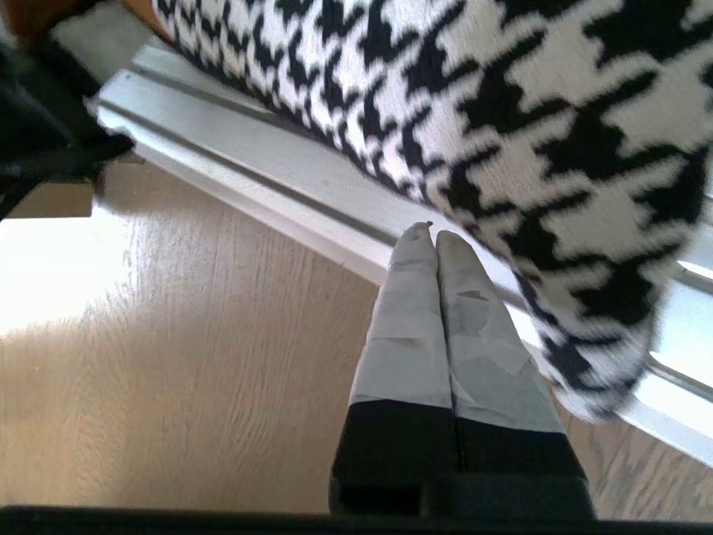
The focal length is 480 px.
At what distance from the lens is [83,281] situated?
692mm

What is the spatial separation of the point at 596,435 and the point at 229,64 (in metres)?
0.284

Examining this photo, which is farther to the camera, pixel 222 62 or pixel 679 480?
pixel 679 480

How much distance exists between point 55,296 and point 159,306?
0.301m

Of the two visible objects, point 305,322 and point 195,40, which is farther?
point 305,322

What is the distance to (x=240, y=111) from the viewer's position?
1.112 feet

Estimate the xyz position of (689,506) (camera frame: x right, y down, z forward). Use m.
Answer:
(0.188, 0.135, 0.254)

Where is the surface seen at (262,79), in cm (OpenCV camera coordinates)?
(-3.4, -7.0, 17.9)

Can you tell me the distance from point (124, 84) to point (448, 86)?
40.8 cm

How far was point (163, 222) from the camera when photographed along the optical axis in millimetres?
547

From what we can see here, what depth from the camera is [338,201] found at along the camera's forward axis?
0.970ft

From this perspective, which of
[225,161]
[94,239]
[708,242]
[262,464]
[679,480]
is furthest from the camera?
[94,239]

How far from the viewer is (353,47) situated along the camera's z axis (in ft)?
0.420

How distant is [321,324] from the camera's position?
1.357 ft

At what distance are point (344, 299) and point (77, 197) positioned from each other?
1.323ft

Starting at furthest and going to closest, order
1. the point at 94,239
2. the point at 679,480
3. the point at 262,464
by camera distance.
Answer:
the point at 94,239
the point at 262,464
the point at 679,480

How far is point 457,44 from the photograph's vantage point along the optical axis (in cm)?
10.2

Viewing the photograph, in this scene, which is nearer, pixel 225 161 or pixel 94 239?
pixel 225 161

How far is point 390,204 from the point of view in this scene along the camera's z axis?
0.892ft

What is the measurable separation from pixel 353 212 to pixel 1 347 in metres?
0.980

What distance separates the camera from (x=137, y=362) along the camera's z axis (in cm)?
62.4

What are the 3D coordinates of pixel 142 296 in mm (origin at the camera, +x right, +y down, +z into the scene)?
(-258, 36, 595)

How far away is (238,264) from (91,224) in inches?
11.83
